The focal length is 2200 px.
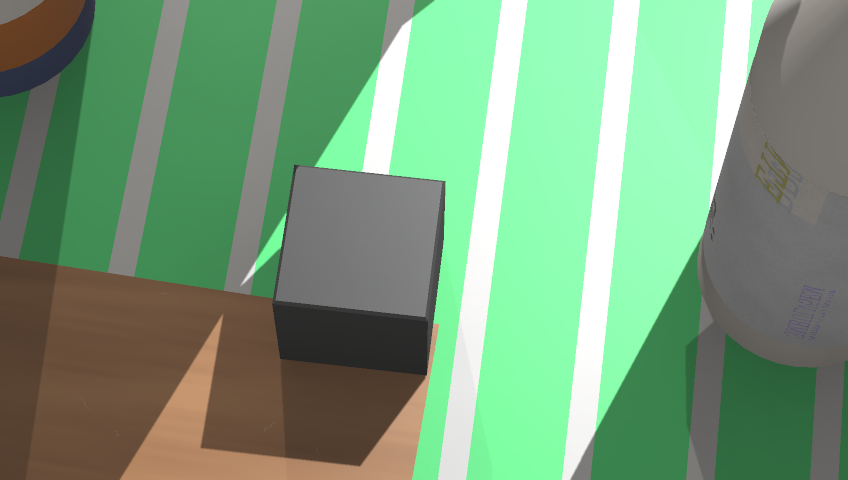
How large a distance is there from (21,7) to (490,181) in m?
0.142

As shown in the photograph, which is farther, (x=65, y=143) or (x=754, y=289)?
(x=65, y=143)

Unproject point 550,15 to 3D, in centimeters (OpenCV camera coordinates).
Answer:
(3.8, -6.7, 66.2)

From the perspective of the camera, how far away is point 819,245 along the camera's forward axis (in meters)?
0.544

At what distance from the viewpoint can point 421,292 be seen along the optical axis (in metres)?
0.579

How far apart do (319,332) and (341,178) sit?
0.042 metres

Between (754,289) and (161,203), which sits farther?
(161,203)

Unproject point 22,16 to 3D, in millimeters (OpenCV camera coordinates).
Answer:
(-112, -62, 615)

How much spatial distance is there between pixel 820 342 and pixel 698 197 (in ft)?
0.205

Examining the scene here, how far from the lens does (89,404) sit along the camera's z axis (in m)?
0.609

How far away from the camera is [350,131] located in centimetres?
64.5

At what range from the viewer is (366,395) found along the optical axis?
0.611 metres

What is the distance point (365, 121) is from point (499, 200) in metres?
0.047

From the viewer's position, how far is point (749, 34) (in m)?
0.659

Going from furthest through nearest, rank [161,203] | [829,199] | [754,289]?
1. [161,203]
2. [754,289]
3. [829,199]

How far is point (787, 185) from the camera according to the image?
52.8 centimetres

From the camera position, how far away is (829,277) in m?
0.559
